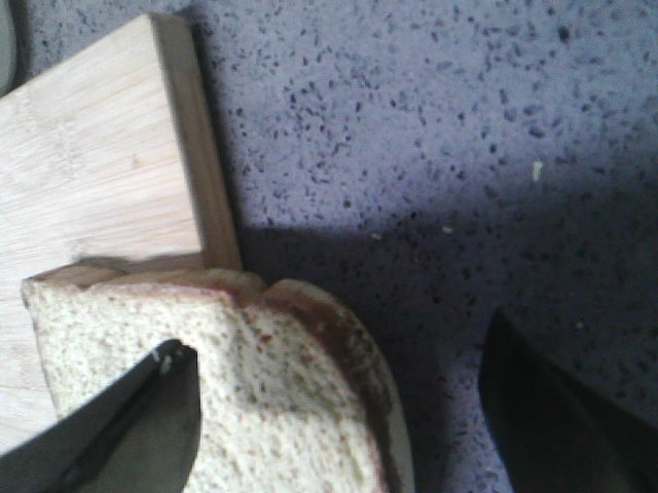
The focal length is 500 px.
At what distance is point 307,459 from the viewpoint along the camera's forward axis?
0.438 feet

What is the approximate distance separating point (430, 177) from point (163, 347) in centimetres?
7.8

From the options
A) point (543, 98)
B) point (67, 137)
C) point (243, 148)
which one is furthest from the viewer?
point (67, 137)

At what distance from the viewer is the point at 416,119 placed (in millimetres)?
133

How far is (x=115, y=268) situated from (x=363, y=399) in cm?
11.4

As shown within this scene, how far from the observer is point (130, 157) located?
0.173 m

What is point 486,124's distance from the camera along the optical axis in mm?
123

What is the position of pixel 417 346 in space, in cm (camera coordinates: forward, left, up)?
(14.5, -2.6, -3.2)

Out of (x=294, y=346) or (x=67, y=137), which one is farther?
(x=67, y=137)

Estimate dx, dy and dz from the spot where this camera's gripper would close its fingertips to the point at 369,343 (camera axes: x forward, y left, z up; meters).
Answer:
(0.015, -0.008, 0.004)

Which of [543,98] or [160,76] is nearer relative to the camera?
[543,98]

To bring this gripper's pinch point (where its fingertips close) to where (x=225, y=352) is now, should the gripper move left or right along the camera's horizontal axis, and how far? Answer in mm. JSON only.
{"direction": "left", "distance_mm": 31}

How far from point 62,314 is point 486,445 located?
150mm

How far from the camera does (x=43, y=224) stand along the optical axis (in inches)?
8.36

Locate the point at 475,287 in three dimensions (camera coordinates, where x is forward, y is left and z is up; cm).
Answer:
(13.2, -3.9, -1.4)

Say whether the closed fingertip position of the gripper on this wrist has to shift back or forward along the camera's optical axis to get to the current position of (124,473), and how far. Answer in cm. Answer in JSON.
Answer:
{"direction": "back", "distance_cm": 3.5}

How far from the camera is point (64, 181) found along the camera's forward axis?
0.648 ft

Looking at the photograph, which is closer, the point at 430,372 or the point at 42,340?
the point at 430,372

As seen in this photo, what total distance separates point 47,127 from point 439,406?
17.3 centimetres

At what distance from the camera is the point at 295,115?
15.3 centimetres

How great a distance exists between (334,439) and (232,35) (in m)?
0.123

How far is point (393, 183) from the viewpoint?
0.140 metres

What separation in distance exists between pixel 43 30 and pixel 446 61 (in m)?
0.176

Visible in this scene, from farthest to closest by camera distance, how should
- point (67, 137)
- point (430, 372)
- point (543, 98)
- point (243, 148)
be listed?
point (67, 137) > point (243, 148) > point (430, 372) > point (543, 98)

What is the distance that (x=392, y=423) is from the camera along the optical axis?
12.7cm

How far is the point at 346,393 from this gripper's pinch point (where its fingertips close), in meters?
0.010

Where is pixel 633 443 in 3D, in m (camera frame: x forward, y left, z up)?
(0.070, -0.042, -0.029)
